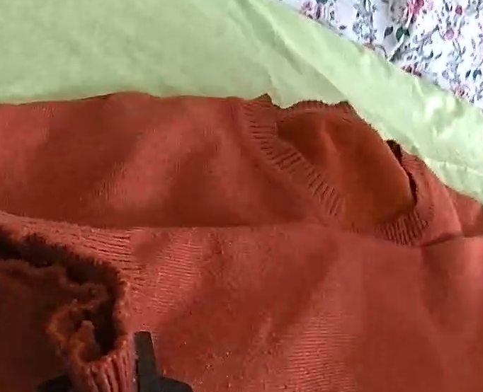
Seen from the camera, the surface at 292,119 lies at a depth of 26.5 cm.
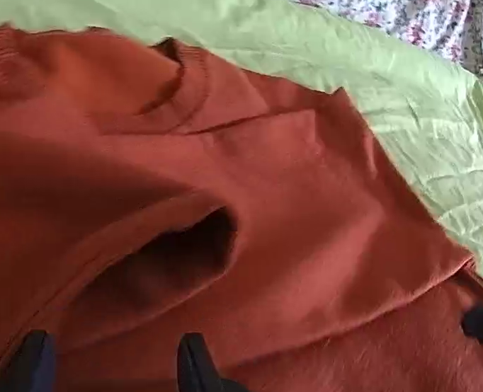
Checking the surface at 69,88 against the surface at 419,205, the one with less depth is the surface at 69,88.
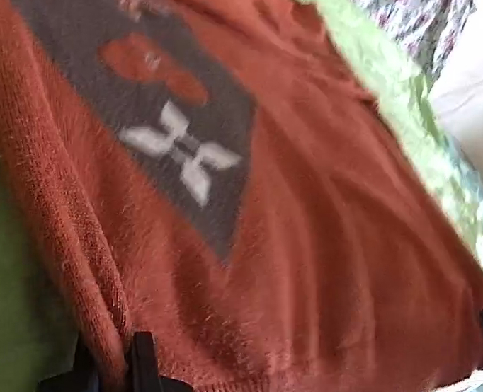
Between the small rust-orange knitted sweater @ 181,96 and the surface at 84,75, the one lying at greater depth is the small rust-orange knitted sweater @ 181,96.
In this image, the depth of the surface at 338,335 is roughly 22.3 cm.
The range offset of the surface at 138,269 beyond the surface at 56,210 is 3.7 cm.
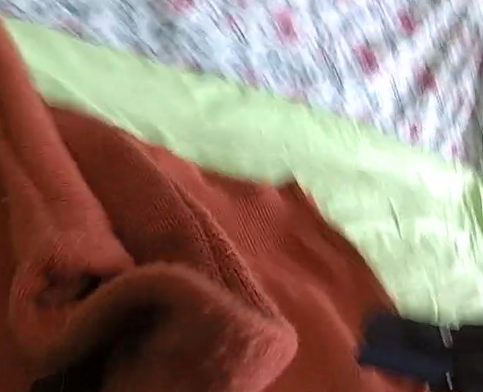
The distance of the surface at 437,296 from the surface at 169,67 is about 36.7 cm.
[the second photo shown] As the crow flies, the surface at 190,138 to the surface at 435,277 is 18.7 cm.
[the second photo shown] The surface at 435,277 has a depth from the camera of 27.1 cm.
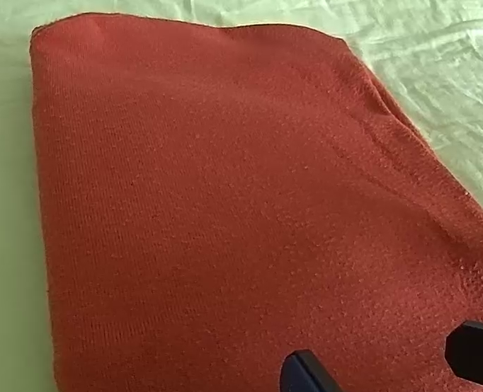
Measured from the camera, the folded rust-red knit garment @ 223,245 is 18.4 cm away.
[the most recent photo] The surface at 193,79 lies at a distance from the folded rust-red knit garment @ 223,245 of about 12.0 cm.
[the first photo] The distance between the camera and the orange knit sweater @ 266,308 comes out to 17.3 cm.
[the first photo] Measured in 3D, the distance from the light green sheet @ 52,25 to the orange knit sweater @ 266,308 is 22.3 cm.
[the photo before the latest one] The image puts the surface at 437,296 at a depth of 41.7 cm.
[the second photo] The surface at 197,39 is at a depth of 38.2 cm.
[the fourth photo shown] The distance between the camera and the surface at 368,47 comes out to 58.0 cm.
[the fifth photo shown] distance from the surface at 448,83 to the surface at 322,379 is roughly 35.8 cm
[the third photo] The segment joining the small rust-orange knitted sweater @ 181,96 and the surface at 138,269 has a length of 11.2 cm.
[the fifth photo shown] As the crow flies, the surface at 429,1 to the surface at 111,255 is 48.0 cm.
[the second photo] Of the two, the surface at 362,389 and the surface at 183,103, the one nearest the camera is the surface at 362,389.
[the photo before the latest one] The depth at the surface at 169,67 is 44.7 cm.
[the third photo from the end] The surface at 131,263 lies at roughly 14.7 cm from the camera.
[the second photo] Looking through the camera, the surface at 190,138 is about 27.7 cm away.
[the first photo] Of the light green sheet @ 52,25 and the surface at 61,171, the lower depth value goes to the surface at 61,171.
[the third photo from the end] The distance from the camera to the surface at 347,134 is 38.0 cm.
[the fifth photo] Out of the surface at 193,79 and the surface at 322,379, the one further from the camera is the surface at 193,79.
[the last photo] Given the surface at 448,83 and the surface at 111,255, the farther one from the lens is the surface at 448,83.
